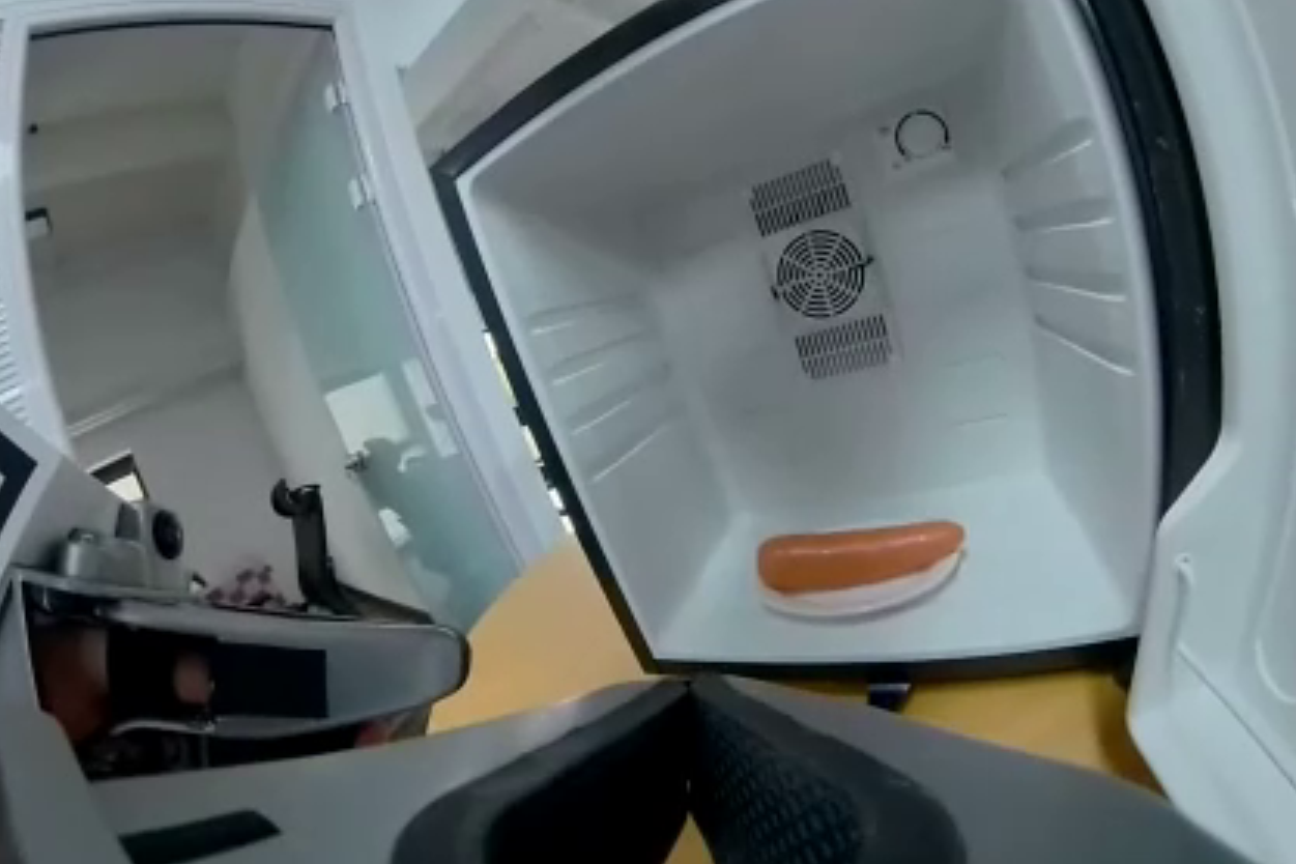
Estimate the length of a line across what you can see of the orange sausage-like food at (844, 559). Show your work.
Physical span ≈ 16.7 cm
Edges: (759, 567), (960, 549)
Apparent span = sqrt((960 - 759)^2 + (567 - 549)^2) = 202 px
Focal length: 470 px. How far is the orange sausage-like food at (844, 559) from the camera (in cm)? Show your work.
Depth = focal length * physical span / apparent span = 470 * 16.7 / 202 = 38.9 cm
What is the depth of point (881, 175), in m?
0.364
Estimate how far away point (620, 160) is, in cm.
32.6
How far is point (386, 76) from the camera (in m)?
1.011
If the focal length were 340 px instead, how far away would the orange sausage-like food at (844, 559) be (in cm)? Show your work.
Depth = focal length * physical span / apparent span = 340 * 16.7 / 202 = 28.1 cm
